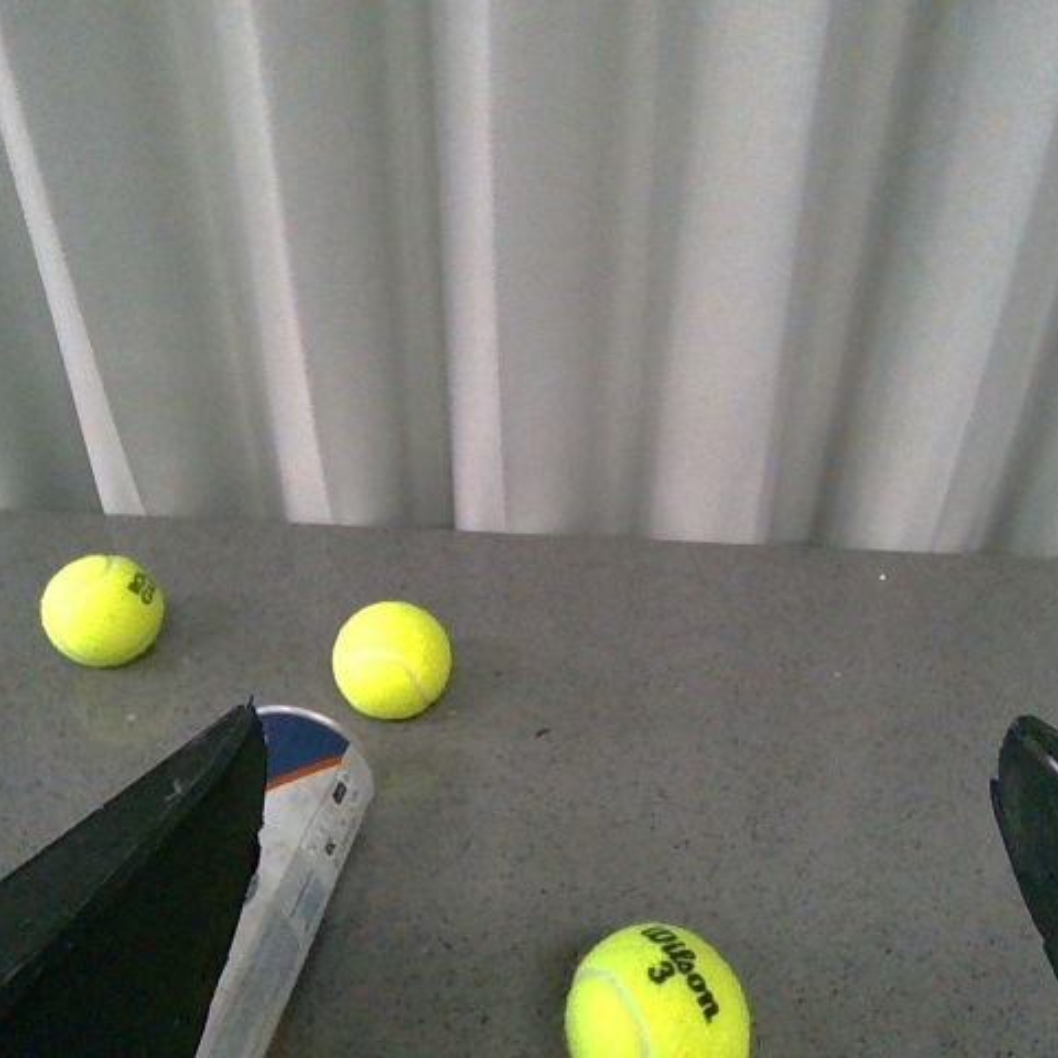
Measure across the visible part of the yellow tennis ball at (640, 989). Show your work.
Actual size ≈ 6.3 cm
Endpoints: (569, 989), (741, 989)
Size in pixels = 741 - 569 = 172 px
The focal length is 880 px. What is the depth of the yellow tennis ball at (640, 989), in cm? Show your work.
Distance = focal length · actual size / size in pixels = 880 · 6.3 / 172 = 32.2 cm
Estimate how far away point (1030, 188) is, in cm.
56.2
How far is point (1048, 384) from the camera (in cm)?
66.2
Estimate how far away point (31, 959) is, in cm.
6.3
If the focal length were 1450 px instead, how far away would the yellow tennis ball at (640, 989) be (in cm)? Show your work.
Distance = focal length · actual size / size in pixels = 1450 · 6.3 / 172 = 53.1 cm
